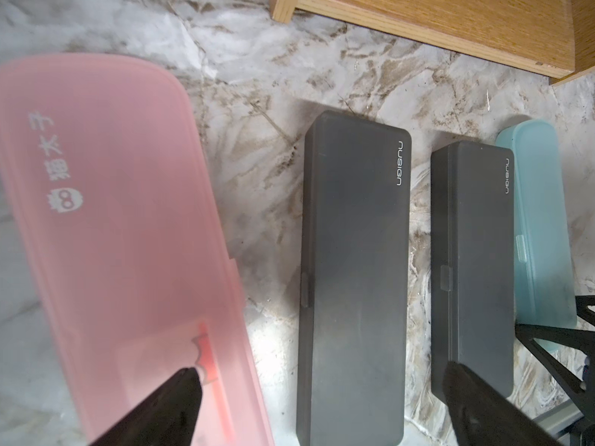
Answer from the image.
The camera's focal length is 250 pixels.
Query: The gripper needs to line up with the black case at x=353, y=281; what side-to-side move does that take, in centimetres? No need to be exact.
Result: 2 centimetres right
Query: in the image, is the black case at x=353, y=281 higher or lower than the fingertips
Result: higher
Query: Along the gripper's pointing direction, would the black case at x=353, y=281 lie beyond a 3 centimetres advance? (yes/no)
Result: yes
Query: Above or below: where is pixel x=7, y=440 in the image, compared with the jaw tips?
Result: below
